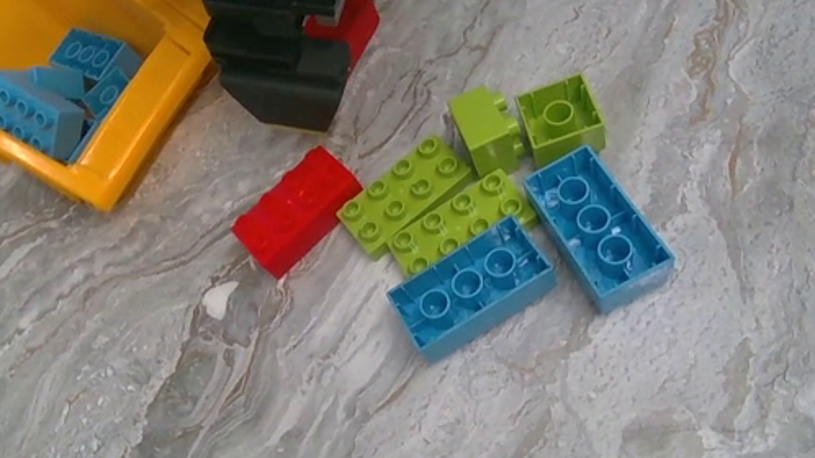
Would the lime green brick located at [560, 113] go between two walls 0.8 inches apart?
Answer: no
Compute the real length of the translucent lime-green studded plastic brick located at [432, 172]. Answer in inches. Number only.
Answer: 2.4
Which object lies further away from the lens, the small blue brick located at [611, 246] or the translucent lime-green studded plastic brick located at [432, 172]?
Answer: translucent lime-green studded plastic brick
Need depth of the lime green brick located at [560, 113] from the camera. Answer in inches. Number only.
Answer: 11.5
